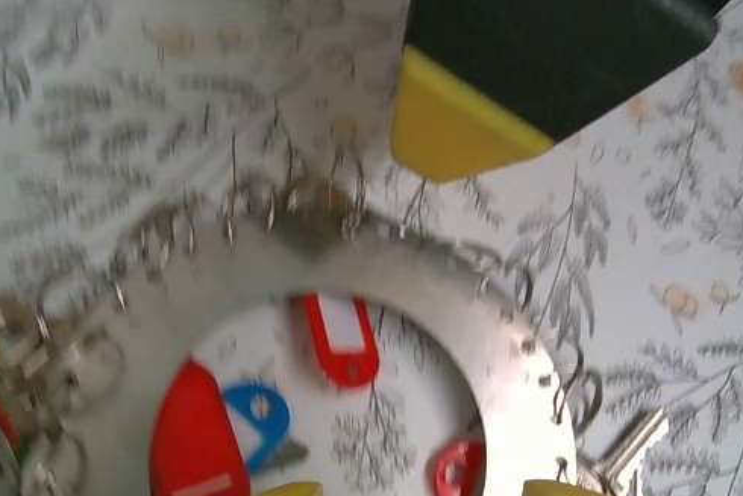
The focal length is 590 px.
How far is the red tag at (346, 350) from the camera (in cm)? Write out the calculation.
Physical size ≈ 2.8 cm
Edge pixels: (333, 297), (355, 387)
Size in pixels = √((355 − 333)² + (387 − 297)²) = 93 px
Depth = focal length × physical size / size in pixels = 590 × 2.8 / 93 = 17.8 cm
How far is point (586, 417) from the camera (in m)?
0.19
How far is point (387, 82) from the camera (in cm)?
22.0
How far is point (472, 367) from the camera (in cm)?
17.0
